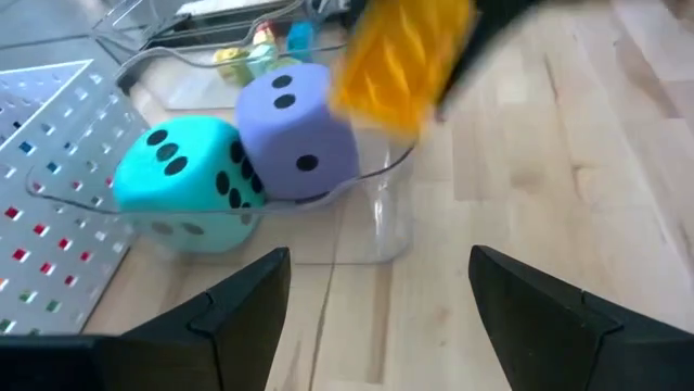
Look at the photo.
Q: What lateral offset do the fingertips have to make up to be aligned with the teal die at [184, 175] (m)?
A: Left 0.119 m
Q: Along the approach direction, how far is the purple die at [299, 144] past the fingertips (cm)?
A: About 15.6 cm
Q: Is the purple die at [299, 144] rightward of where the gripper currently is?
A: No
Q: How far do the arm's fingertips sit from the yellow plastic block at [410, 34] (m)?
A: About 0.072 m
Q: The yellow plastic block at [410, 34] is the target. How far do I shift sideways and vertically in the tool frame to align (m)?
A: Right 0.009 m; up 0.067 m
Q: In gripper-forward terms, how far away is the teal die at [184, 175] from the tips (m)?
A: About 0.124 m
